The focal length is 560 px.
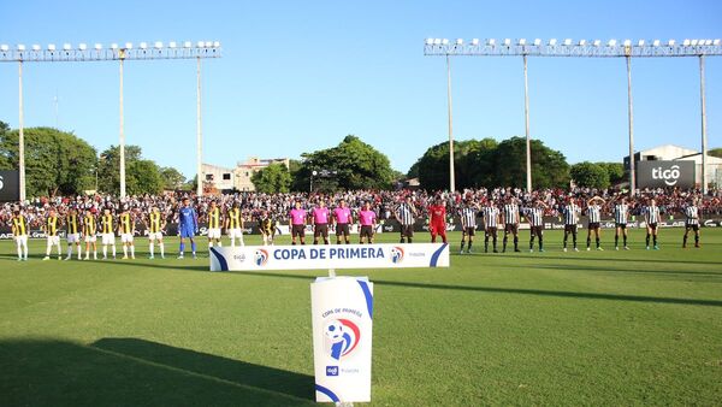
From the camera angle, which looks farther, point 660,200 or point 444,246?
point 660,200

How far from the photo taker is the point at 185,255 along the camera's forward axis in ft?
72.4

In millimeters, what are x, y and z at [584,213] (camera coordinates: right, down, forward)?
(16420, 752, 40938)

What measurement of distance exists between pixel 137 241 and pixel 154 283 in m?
22.4

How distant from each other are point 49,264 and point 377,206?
26.2 m

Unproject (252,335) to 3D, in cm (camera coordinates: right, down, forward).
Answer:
(-153, 185, 782)

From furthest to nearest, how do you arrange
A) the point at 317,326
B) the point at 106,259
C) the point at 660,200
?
the point at 660,200 > the point at 106,259 > the point at 317,326

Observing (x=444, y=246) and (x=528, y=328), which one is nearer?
(x=528, y=328)

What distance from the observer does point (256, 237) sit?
35531mm

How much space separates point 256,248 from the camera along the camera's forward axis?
15.8 meters

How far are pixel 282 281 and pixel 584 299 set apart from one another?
6.91 meters

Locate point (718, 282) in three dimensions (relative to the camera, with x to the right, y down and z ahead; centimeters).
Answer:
(804, 177, 1250)

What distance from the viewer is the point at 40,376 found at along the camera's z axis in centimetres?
605

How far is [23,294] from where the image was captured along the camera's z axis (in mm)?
12086

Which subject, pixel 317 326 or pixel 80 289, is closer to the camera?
pixel 317 326

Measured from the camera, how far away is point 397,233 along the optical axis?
39.4m

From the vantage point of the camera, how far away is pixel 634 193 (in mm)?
46594

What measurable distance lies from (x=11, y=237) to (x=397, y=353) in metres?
41.5

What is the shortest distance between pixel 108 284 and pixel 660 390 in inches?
479

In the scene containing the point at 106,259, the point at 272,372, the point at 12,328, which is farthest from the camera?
the point at 106,259

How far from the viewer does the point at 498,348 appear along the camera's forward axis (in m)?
6.92

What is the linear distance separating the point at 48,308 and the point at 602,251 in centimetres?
1887

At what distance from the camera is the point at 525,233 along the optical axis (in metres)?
36.8
